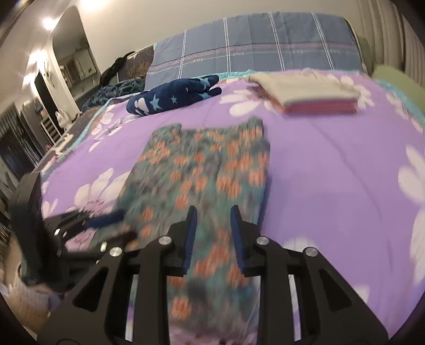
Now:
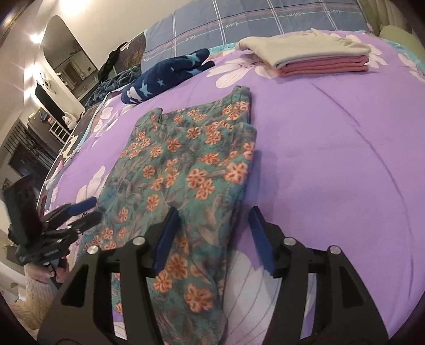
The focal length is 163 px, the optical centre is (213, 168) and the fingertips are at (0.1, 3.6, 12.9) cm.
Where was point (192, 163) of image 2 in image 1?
[217, 171]
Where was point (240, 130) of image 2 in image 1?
[257, 148]
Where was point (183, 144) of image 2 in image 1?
[207, 156]
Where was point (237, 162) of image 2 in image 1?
[257, 171]
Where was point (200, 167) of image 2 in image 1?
[227, 175]
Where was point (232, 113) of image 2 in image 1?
[249, 137]
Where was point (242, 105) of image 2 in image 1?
[258, 131]
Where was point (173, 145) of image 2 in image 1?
[198, 156]
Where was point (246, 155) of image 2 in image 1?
[263, 166]
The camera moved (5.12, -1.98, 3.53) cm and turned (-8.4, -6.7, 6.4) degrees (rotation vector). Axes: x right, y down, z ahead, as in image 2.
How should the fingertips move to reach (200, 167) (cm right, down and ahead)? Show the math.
In image 1: (227, 175)
Lens distortion: small
With the camera's turn undone = (227, 175) rotated by (8.4, 6.7, -6.4) degrees = (246, 148)
Shift in x = 246 − 200 = 46 px
Pixels from centre = 246 − 213 = 33 px
Depth = (focal length × move right − pixels from centre × move ahead) ÷ shift = (163 × 5.12 − 33 × 3.53) ÷ 46 = (834.56 − 116.49) ÷ 46 = 718.07 ÷ 46 = 15.6 cm
Right of the camera = (x − centre x) × depth ÷ focal length = (200 − 213) × 15.6 ÷ 163 = -1.2 cm
Down from the camera = (y − centre y) × depth ÷ focal length = (167 − 168) × 15.6 ÷ 163 = -0.1 cm
Offset = (right, down, depth) − fingertips = (-1.2, -0.1, 15.6) − (0.1, 3.6, 12.9) = (-1.3, -3.7, 2.7) cm
Would closing now pinch that exact spot? no
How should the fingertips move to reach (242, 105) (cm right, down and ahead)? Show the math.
In image 1: (258, 131)
Lens distortion: small
With the camera's turn undone = (258, 131) rotated by (8.4, 6.7, -6.4) degrees = (276, 96)
Shift in x = 276 − 242 = 34 px
Pixels from centre = 276 − 213 = 63 px
Depth = (focal length × move right − pixels from centre × move ahead) ÷ shift = (163 × 5.12 − 63 × 3.53) ÷ 34 = (834.56 − 222.39) ÷ 34 = 612.17 ÷ 34 = 18.0 cm
Right of the camera ≈ 3.5 cm
Down from the camera ≈ -7.4 cm
Offset = (right, down, depth) − fingertips = (3.5, -7.4, 18.0) − (0.1, 3.6, 12.9) = (3.4, -11.0, 5.1) cm
Would closing now pinch that exact spot? no
